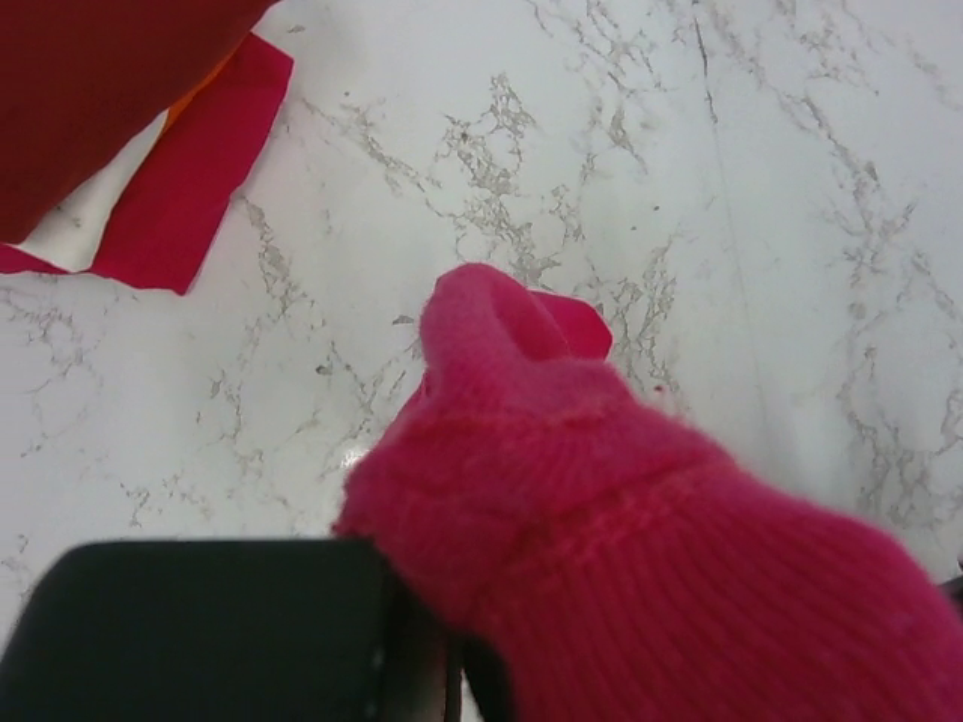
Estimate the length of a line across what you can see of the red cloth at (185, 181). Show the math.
True span ≈ 17.6 cm
Opposite edges: (132, 286), (259, 40)
Span in pixels = √((259 - 132)² + (286 - 40)²) = 277 px
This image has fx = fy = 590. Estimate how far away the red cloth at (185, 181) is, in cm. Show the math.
Depth = focal length × true span / span in pixels = 590 × 17.6 / 277 = 37.5 cm
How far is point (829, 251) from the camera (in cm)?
41.8
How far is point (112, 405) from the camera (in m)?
0.385
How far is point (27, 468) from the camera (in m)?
0.378
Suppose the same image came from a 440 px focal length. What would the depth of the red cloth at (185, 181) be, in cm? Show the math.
Depth = focal length × true span / span in pixels = 440 × 17.6 / 277 = 28.0 cm
